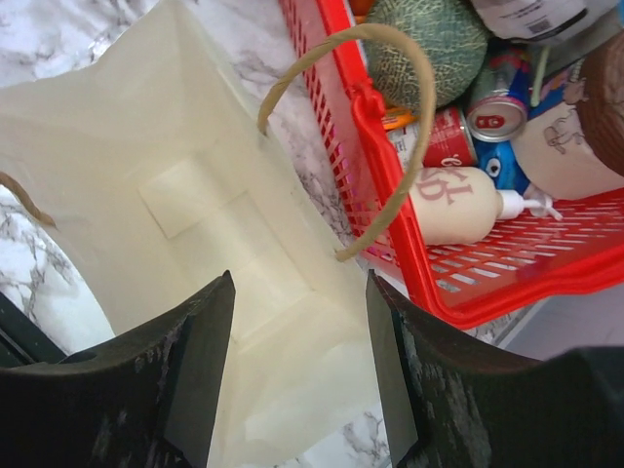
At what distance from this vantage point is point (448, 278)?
29.6 centimetres

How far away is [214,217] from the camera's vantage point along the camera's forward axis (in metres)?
0.444

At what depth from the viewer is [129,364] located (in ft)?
0.228

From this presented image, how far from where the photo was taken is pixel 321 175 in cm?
46.5

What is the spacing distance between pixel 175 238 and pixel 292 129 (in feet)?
0.620

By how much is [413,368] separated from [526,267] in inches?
8.93

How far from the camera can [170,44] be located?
0.198m

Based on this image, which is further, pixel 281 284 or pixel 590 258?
pixel 281 284

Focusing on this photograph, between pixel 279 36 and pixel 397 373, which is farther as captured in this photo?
pixel 279 36

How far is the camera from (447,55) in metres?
0.326

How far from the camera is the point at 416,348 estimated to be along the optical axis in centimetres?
8.1

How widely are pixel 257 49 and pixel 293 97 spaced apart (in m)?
0.071

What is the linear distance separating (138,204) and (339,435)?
14.10 inches

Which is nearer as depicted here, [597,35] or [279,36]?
[597,35]

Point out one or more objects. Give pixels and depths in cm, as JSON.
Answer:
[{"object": "upright beige paper bag", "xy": [225, 224], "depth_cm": 44.6}]

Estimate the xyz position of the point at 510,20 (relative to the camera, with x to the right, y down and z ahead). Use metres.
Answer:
(0.157, -0.172, 0.303)

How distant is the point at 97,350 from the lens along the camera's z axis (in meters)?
0.082

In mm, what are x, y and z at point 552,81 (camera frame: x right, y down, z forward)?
(213, -139, 340)
